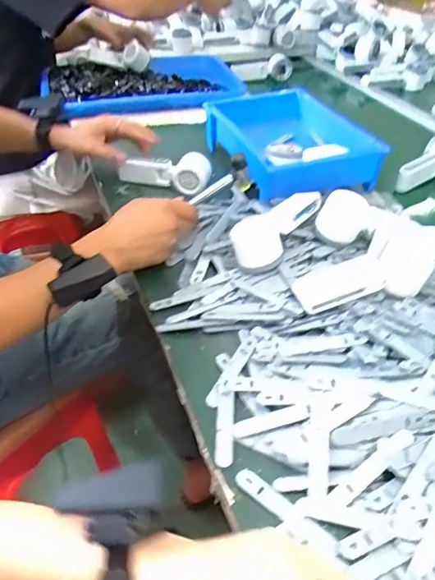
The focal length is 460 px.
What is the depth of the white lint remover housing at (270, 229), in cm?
61.3
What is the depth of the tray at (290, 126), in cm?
84.4
